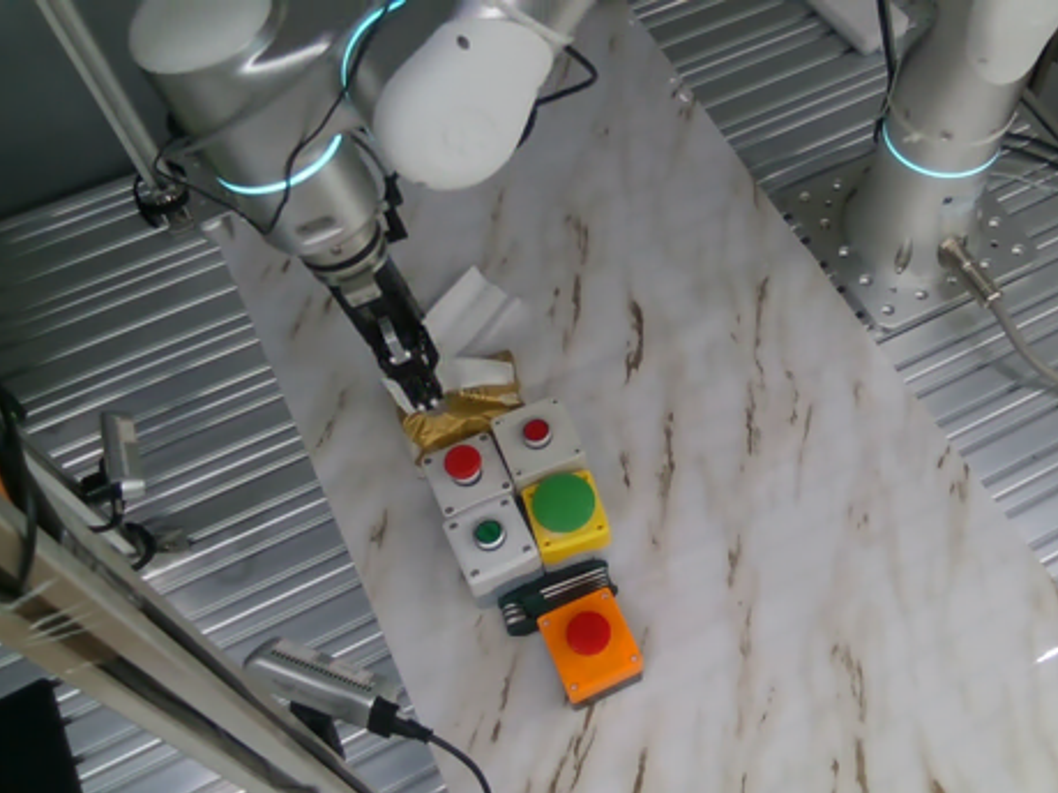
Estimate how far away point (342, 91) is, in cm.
70.5
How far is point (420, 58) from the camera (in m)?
0.643
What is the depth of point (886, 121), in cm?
109.9
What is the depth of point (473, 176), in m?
0.703
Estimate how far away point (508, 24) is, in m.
0.640
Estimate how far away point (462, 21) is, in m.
0.637
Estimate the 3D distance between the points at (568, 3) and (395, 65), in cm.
11.2
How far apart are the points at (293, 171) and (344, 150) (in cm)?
4.8
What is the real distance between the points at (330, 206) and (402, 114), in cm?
17.5
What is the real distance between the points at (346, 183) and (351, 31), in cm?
14.3
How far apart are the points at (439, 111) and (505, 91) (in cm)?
4.5
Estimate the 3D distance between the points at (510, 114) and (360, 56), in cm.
10.0
